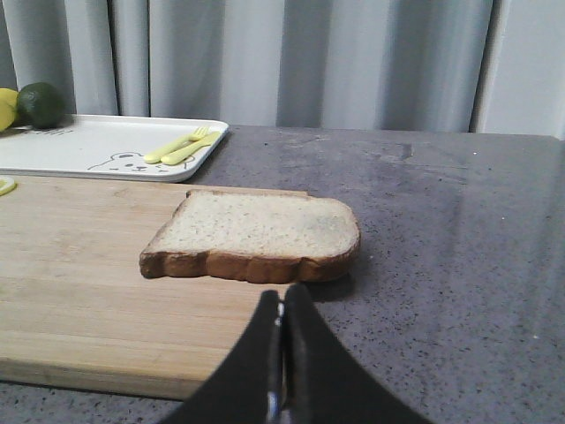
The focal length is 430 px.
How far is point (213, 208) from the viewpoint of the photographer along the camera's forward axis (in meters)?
0.33

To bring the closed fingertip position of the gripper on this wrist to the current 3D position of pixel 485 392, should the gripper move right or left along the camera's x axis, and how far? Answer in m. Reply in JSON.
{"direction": "right", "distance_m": 0.098}

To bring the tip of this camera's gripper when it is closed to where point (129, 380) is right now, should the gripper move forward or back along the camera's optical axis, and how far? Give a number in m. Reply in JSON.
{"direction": "forward", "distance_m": 0.088}

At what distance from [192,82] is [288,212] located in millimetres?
511

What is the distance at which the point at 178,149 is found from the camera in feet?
1.89

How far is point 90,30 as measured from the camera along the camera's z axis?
27.78 inches

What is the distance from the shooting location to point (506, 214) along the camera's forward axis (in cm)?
41.6

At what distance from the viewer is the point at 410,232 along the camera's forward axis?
14.75 inches

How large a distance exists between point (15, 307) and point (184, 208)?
12.7 centimetres

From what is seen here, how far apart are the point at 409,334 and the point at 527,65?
58.5 cm

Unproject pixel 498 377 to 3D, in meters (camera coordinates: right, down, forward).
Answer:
(0.112, 0.090, 0.224)

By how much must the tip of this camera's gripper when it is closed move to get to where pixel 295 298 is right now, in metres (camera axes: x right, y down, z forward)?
(0.001, -0.009, -0.012)

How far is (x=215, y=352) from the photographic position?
215mm

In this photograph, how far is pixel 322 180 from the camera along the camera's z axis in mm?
496

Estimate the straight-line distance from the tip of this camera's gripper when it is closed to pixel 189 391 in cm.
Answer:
11.2

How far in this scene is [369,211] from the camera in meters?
0.42

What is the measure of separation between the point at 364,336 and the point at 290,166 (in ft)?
1.04

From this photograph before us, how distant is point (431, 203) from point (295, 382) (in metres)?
0.39

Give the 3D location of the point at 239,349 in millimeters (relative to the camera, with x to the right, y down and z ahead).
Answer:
(-8, 28, 83)

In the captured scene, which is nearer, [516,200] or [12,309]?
[12,309]

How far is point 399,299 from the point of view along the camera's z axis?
0.28 m

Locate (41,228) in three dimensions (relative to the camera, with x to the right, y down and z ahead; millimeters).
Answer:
(-181, 20, 334)

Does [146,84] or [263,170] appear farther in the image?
[146,84]

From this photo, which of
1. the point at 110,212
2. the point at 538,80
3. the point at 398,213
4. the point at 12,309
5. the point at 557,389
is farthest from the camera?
the point at 538,80

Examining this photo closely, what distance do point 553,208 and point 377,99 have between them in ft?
1.18

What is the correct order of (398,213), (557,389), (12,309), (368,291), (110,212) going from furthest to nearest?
(398,213) → (110,212) → (368,291) → (12,309) → (557,389)

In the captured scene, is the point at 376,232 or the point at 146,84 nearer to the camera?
the point at 376,232
